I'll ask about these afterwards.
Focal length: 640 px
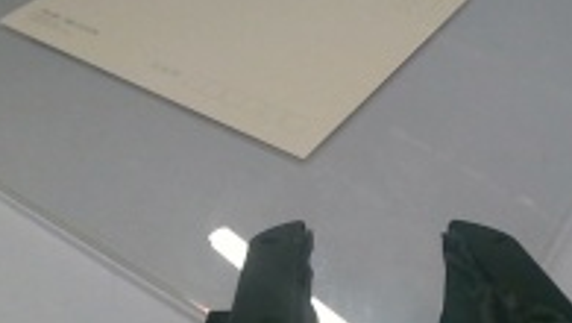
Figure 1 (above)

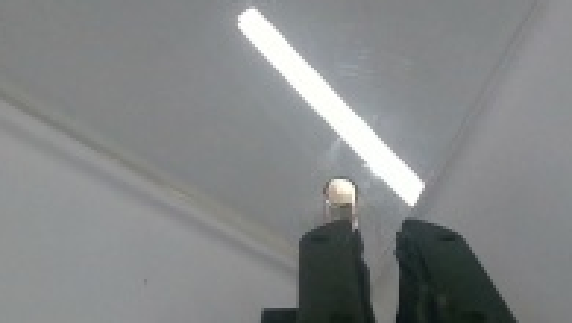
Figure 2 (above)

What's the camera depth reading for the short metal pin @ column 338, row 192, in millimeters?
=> 158 millimetres
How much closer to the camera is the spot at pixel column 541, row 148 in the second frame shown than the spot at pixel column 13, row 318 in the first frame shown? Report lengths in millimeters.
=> 34 millimetres
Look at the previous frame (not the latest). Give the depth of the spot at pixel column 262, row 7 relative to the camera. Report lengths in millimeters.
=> 314 millimetres
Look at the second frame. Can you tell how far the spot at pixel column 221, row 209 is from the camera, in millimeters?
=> 160 millimetres
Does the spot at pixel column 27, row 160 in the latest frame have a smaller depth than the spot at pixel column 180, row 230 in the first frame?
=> Yep
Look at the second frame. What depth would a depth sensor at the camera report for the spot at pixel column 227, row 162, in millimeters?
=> 167 millimetres
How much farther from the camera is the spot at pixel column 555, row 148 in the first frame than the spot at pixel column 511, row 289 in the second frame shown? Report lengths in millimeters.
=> 85 millimetres
